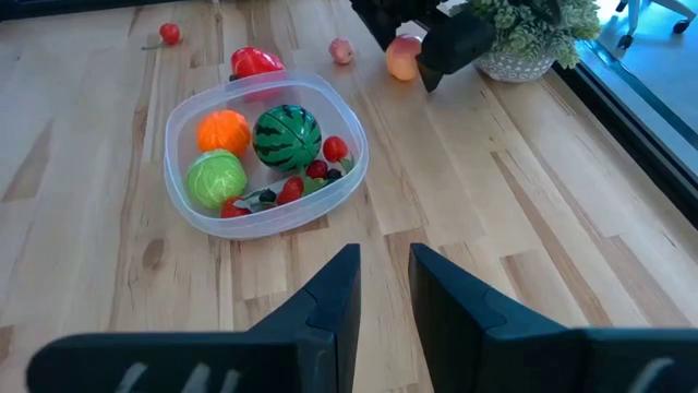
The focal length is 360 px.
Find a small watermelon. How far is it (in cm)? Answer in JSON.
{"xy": [287, 140], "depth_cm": 30.1}
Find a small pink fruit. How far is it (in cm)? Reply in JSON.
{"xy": [406, 45], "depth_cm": 41.2}
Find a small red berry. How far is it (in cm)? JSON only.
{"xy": [316, 170], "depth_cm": 31.7}
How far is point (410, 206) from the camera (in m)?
0.33
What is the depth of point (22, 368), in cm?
25.3
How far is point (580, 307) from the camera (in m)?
0.28
